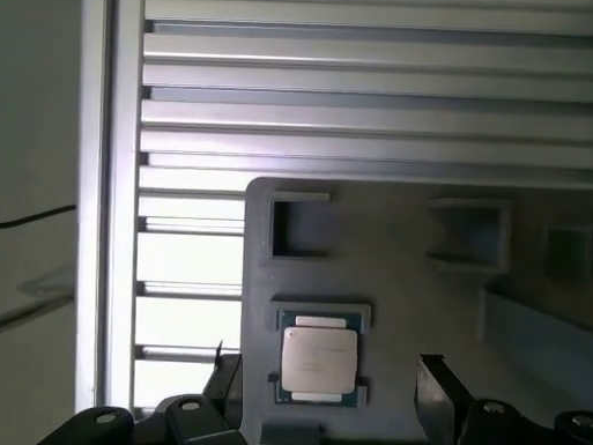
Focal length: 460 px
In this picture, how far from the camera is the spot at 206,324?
280 mm

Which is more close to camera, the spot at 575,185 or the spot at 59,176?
The spot at 575,185

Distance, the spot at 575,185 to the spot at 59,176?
1133 mm

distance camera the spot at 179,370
281 mm

